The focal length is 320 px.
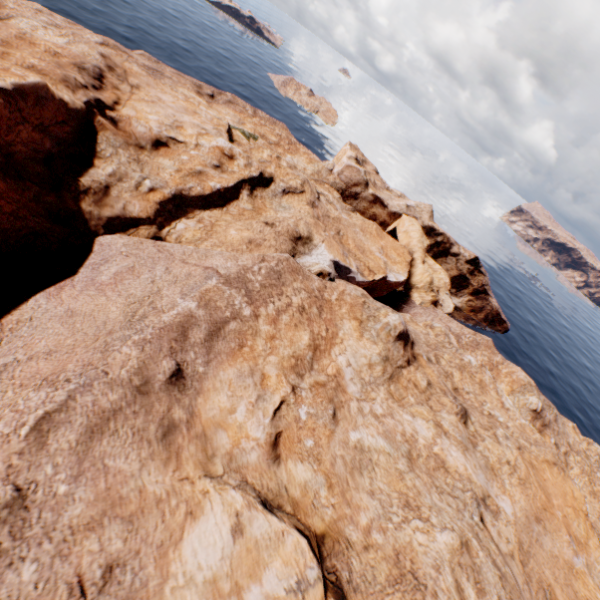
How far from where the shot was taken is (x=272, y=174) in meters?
37.8

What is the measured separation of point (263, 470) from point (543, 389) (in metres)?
71.3

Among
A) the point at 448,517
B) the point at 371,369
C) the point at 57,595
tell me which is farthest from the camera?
the point at 371,369

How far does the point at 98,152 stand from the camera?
81.6 ft

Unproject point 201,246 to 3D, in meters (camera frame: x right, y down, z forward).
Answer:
(-8.19, -4.45, 26.68)

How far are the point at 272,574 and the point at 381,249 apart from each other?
39387mm

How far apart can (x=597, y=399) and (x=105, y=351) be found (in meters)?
104

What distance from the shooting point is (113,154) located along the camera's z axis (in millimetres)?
25874

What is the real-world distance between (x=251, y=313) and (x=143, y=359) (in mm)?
7271

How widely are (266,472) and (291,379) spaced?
18.9 feet

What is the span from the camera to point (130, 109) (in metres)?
30.7

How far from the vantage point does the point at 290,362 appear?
20622 mm

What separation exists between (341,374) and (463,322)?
171 feet

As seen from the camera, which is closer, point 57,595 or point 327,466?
point 57,595

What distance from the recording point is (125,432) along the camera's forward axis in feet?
42.2

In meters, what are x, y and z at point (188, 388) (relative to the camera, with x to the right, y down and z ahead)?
(-5.55, 4.40, 15.90)

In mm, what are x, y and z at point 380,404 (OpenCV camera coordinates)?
(5848, 7587, 23163)

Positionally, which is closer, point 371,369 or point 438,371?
point 371,369

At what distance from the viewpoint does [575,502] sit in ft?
81.5

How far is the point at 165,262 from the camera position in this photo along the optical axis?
71.8ft

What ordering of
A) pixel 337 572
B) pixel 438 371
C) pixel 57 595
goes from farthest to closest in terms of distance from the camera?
1. pixel 438 371
2. pixel 337 572
3. pixel 57 595

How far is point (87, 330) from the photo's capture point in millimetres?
16489

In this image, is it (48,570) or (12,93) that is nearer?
(48,570)
